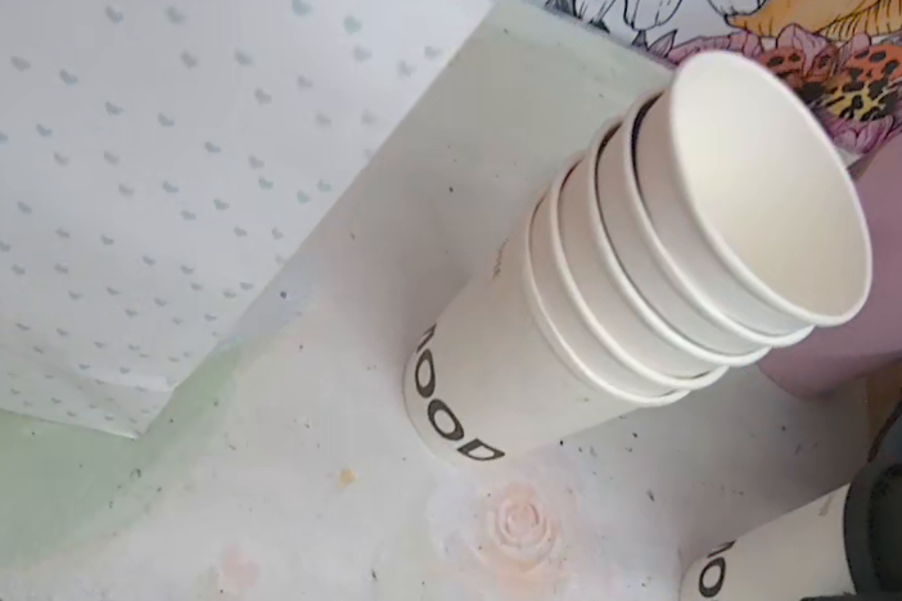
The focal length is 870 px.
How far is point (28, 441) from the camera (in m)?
0.287
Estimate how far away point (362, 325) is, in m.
0.376
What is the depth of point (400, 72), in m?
0.162
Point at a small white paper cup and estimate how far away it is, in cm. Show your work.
Location: (747, 584)
Edges: (680, 597), (850, 589)
Apparent size = √((850 − 680)² + (597 − 589)²) = 170 px
True size ≈ 7.4 cm
Depth = focal length × true size ÷ apparent size = 870 × 7.4 ÷ 170 = 37.9 cm
